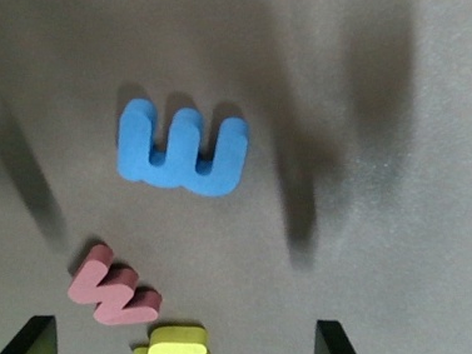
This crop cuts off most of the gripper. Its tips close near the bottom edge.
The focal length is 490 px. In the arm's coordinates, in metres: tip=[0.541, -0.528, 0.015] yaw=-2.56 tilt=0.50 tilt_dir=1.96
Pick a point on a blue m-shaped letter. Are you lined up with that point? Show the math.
Blue m-shaped letter: at (175, 168)
Spot straight below the gripper: (194, 297)
Error right in the image ≈ -0.002 m
Error up in the image ≈ 0.063 m
Image right, in the arm's axes = (cos(yaw), sin(yaw)) = (cos(-2.56), sin(-2.56)) = (-0.836, -0.549)
Image up, in the arm's axes = (-sin(yaw), cos(yaw)) = (0.549, -0.836)
Move = error right * image right + error up * image up = -0.002 * (-0.836, -0.549) + 0.063 * (0.549, -0.836) = (0.036, -0.052) m
Goal = tip + move = (0.541, -0.528) + (0.036, -0.052) = (0.577, -0.580) m
Length of the move = sqrt(0.036^2 + (-0.052)^2) = 0.063 m
Lined up (within 0.02 m)? 0.063 >= 0.02, so no
